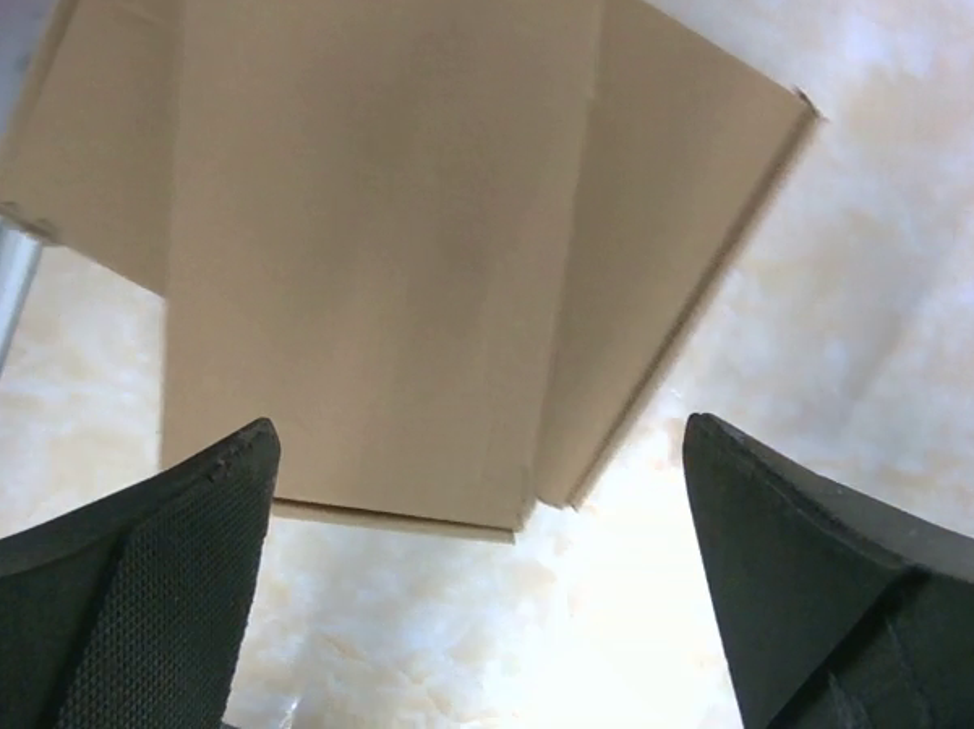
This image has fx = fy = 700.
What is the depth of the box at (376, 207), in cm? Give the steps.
Actual size: about 26.0 cm
Endpoints: (57, 10), (658, 381)
Size in pixels = sqrt((658 - 57)^2 + (381 - 10)^2) = 706 px
Distance = focal length * actual size / size in pixels = 700 * 26.0 / 706 = 25.8 cm
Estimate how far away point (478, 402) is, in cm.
24.5
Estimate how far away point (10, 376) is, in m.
0.338
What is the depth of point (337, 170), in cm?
23.3
